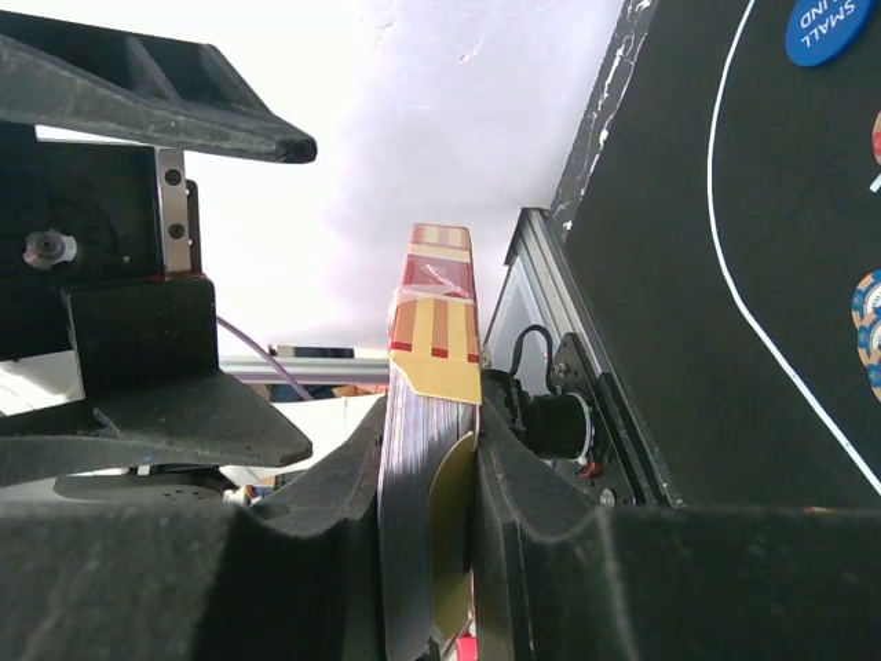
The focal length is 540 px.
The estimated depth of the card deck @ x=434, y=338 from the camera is 0.126 m.
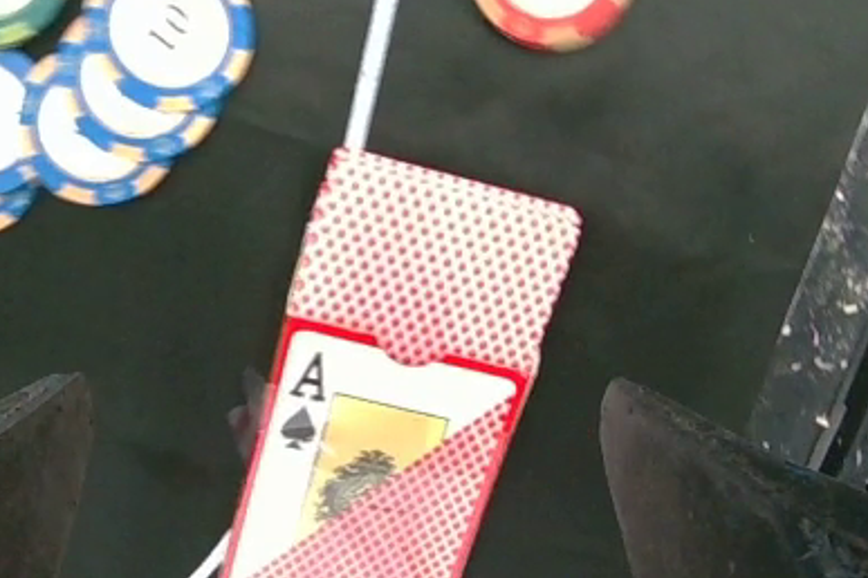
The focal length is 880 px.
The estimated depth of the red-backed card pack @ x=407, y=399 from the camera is 0.229 m.
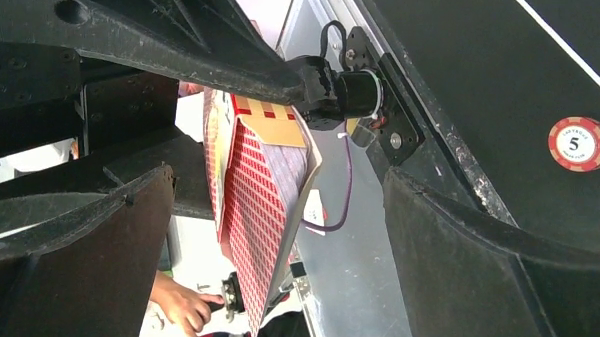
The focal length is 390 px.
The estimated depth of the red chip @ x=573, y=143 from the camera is 0.284 m.
